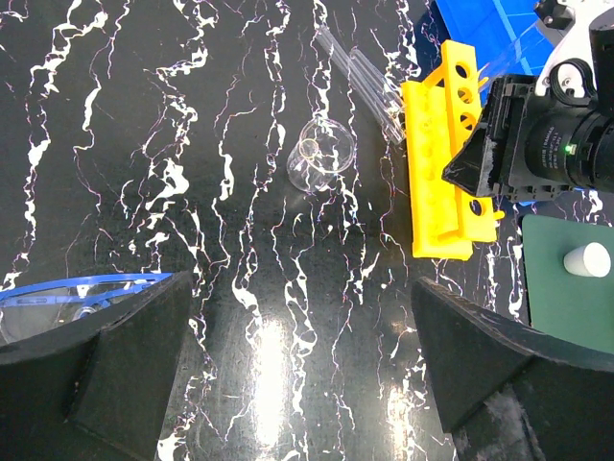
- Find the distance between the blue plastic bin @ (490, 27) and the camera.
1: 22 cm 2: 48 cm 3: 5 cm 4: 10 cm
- 2
